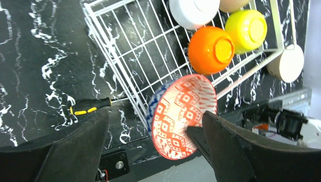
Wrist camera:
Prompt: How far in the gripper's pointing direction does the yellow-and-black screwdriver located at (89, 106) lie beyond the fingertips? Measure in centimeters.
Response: 11.5 cm from the fingertips.

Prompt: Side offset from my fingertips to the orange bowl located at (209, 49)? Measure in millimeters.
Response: Just about 115 mm right.

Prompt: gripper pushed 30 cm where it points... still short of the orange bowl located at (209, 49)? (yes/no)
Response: no

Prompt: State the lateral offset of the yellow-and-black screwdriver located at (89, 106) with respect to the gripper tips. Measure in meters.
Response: My estimate is 0.142 m left.

